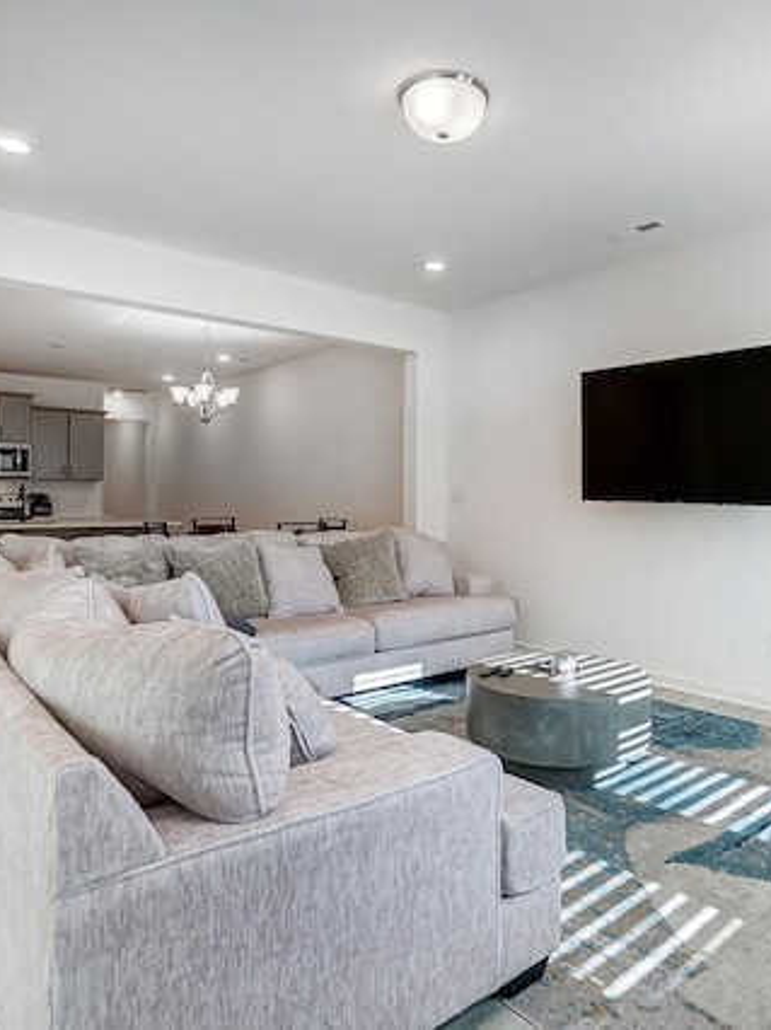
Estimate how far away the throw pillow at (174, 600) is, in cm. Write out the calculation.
Opposite edges: (112, 596), (215, 600)
Real size: about 32.4 cm
Size in the image = sqrt((215 - 112)^2 + (600 - 596)^2) = 103 px
Focal length: about 710 px
Distance from the camera = focal length * real size / size in the image = 710 * 32.4 / 103 = 223.3 cm
